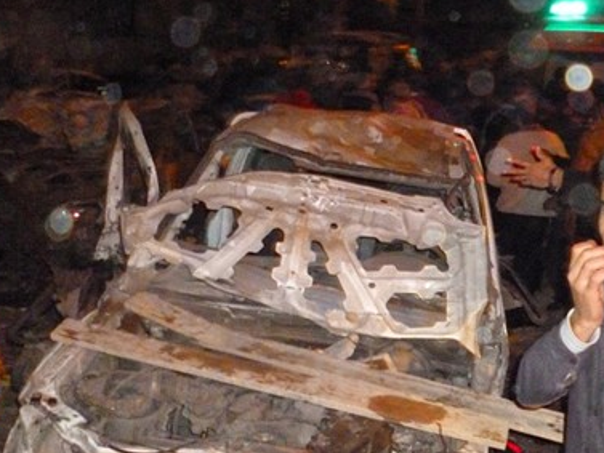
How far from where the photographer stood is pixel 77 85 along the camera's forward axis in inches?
368

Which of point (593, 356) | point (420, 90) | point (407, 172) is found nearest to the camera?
point (593, 356)

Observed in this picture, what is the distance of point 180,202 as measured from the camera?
11.6 ft

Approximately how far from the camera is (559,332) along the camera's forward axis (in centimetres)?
190

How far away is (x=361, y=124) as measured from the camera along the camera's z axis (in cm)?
408

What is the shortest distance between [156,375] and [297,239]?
32.9 inches

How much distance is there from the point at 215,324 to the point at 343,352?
59cm

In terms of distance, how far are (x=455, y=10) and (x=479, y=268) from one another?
23.9 m

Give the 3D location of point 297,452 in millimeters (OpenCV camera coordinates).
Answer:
(-17, 798, 2597)

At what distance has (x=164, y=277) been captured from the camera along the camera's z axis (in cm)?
366

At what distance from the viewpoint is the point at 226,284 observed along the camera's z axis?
3.41 metres

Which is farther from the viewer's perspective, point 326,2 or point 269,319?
point 326,2

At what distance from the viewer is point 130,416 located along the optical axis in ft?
9.12

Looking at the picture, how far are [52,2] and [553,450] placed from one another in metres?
11.3

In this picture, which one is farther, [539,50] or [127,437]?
[539,50]

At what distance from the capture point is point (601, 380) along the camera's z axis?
6.05 ft

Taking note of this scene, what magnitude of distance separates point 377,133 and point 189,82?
875 centimetres

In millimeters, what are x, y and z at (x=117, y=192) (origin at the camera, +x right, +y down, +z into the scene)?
(-939, -169, 3888)

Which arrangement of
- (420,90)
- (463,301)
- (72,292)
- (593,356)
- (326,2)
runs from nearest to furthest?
(593,356), (463,301), (72,292), (420,90), (326,2)

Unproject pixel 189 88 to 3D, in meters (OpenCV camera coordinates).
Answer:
(-1.43, -1.76, 9.74)

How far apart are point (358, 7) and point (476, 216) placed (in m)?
18.3

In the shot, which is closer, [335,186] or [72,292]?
[335,186]

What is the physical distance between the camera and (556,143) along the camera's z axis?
6213 mm
